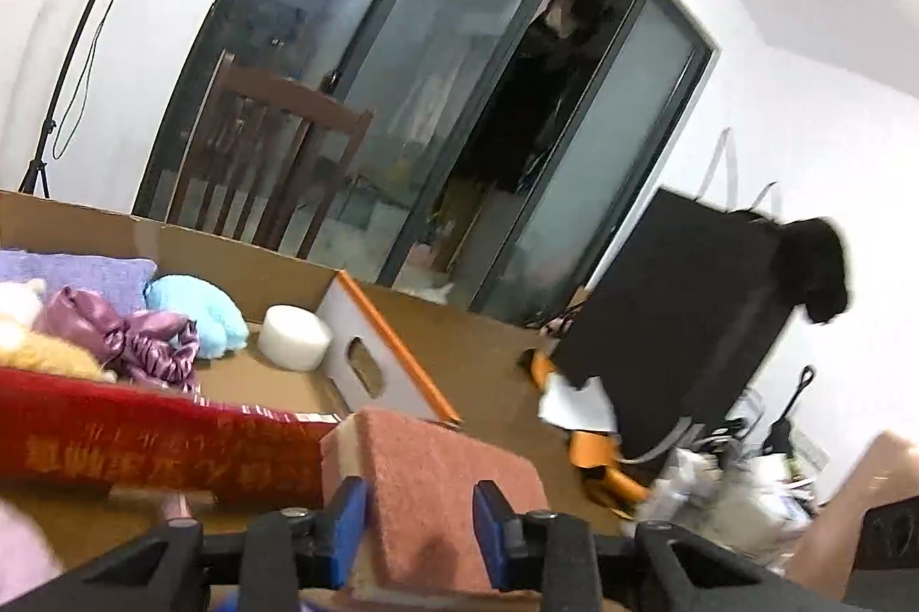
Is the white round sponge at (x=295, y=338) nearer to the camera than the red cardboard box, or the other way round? The red cardboard box.
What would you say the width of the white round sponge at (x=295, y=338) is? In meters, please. Around 0.057m.
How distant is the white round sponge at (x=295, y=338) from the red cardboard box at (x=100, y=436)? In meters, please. Around 0.215m.
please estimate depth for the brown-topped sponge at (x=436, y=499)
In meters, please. Around 0.156m.
